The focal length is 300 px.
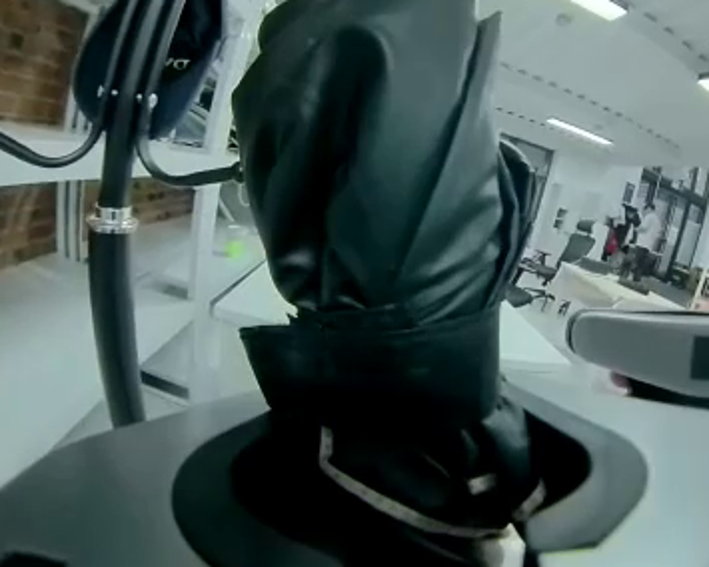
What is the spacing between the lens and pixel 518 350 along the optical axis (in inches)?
26.00

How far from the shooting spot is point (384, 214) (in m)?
0.074

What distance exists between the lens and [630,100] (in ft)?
7.834

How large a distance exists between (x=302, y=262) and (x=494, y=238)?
55 millimetres

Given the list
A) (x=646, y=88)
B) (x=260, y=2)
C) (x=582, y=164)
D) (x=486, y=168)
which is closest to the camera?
(x=486, y=168)

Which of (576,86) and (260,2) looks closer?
(260,2)

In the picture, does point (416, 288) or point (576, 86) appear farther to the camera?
point (576, 86)

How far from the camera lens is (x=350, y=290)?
0.269 ft

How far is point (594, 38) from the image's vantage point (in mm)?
1679

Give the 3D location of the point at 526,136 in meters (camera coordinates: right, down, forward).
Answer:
(2.878, -2.437, 4.169)

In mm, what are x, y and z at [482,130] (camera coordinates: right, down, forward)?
(34, -41, 69)

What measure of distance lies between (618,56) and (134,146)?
375.5 cm

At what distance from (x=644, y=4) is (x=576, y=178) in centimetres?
371.6

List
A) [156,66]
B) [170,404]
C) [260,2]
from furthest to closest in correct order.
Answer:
[170,404] > [260,2] > [156,66]

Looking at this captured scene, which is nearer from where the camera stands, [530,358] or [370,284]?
[370,284]

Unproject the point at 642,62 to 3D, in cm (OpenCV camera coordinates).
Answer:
(277.0, -207.0, 162.5)

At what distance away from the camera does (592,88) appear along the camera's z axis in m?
2.568

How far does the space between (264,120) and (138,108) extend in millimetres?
265

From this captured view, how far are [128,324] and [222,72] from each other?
2.217 ft

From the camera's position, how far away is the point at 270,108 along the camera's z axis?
0.240 ft

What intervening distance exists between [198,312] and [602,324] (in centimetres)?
97.3

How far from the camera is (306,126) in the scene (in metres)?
0.072

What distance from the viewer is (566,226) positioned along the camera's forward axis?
4.404 m
